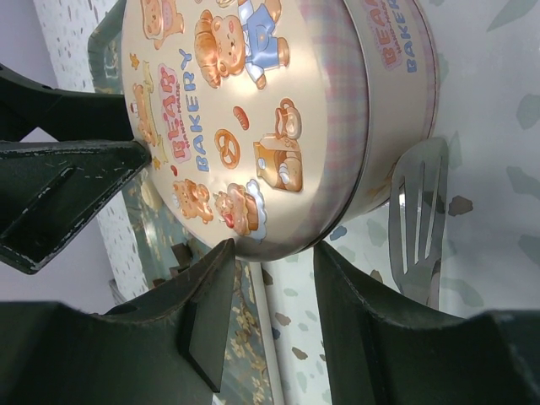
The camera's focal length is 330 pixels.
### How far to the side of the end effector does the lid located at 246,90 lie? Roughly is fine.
Left: 9 mm.

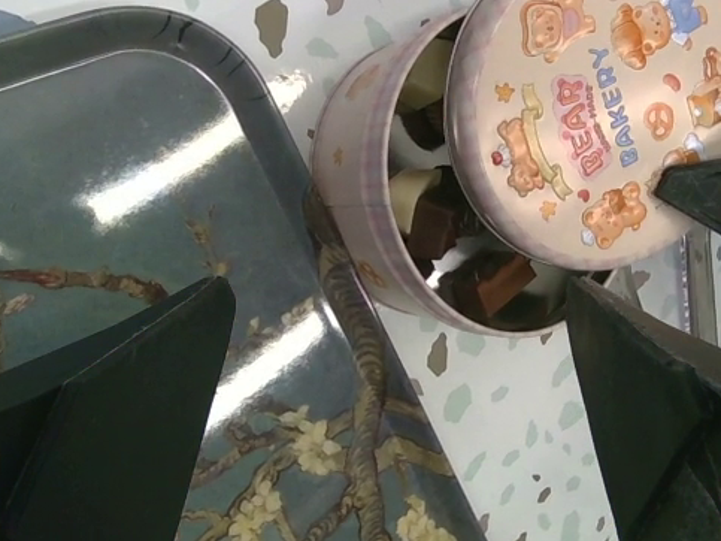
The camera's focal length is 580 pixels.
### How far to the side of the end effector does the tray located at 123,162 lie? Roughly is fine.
Left: 101 mm.

